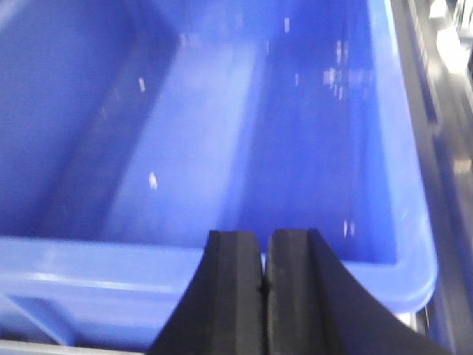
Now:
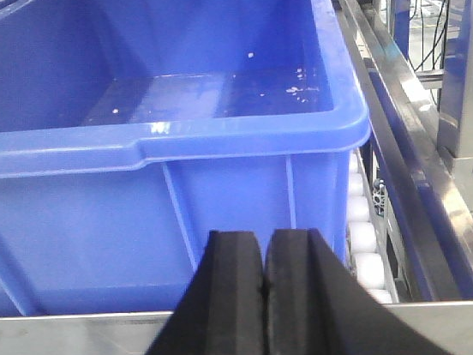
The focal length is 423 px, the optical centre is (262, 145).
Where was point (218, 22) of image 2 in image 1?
out of view
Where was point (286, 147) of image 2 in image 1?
hidden
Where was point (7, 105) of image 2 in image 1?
[32, 100]
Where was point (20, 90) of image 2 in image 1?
[44, 79]
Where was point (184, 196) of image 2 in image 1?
hidden
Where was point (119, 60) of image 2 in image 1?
[144, 15]
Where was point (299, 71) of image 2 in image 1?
[339, 45]
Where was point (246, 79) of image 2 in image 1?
[280, 51]
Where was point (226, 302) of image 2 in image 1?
on the gripper
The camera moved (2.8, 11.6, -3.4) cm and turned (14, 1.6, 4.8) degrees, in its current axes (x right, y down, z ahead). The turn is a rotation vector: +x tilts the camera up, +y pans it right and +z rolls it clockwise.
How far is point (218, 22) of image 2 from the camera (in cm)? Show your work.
Same point in image 1: out of view, so can't triangulate
Depth by eye ≈ 64.2 cm
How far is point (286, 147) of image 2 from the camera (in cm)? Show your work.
Same point in image 1: hidden, so can't triangulate
Depth by eye ≈ 21.0 cm
